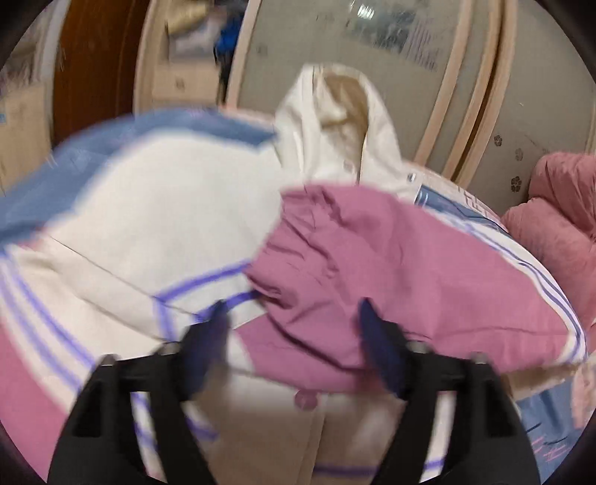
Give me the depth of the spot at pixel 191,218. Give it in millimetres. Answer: 156 mm
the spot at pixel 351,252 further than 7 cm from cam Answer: yes
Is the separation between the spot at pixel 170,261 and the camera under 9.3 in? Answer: yes
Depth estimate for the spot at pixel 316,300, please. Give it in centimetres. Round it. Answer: 11 cm
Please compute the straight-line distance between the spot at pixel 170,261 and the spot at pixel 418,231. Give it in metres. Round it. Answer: 0.17 m
